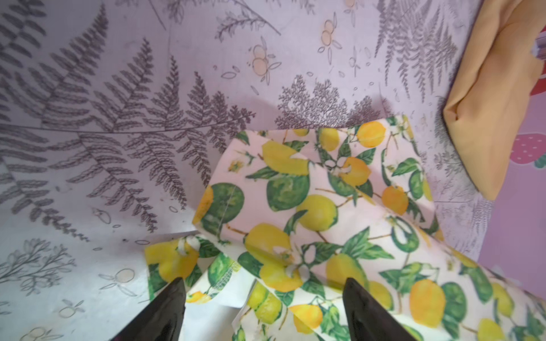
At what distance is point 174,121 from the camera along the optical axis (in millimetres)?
103

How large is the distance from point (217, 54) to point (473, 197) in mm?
460

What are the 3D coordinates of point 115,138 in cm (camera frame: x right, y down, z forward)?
(-7.3, -1.8, 9.3)

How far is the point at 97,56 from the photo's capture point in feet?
0.279

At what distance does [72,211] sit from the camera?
9.0cm

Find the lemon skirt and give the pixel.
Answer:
[319, 207]

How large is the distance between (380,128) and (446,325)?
0.123 metres

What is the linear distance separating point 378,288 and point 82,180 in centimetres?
15.5

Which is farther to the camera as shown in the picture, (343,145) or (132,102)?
(343,145)

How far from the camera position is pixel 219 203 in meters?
0.100

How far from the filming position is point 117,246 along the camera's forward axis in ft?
0.328

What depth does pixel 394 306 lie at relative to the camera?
99 millimetres

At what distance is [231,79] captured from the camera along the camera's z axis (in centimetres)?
11.3

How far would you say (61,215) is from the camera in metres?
0.088

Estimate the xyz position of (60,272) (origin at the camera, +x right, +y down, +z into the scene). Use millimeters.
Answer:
(-98, 42, 91)

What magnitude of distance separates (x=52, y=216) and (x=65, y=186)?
0.046 ft

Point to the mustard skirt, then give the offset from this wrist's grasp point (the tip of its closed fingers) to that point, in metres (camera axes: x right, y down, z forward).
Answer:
[487,103], offset (0.253, -0.131, 0.123)

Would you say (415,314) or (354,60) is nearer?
(415,314)
